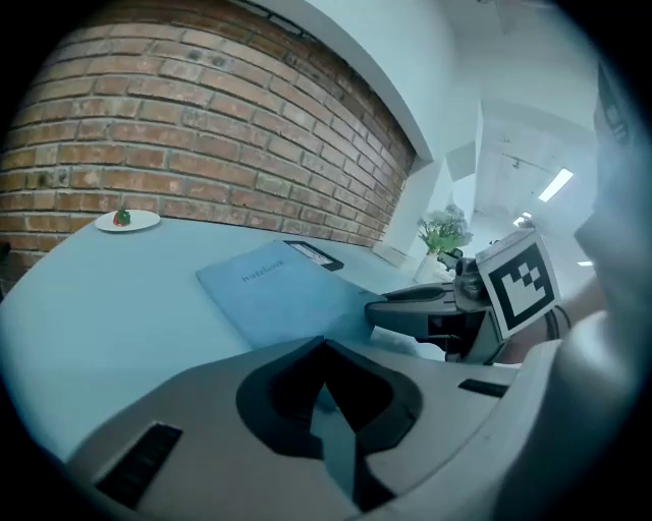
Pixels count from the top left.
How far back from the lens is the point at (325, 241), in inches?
approximately 24.6 inches
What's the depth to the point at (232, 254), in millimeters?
approximately 261 millimeters
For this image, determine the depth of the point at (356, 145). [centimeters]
approximately 53.2 centimeters
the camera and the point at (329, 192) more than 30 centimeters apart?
yep
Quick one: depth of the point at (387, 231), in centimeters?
approximately 95.6 centimeters
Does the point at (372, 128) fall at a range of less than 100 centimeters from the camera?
yep
